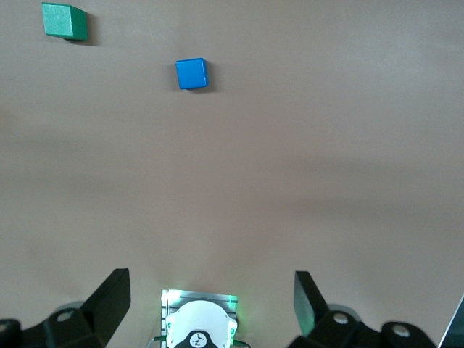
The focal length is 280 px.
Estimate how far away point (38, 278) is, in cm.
71.0
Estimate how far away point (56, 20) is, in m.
0.477
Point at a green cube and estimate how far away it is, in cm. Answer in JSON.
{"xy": [64, 20], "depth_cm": 47.7}
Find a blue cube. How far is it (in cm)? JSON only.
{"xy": [192, 75], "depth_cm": 51.0}
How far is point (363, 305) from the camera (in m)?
0.731
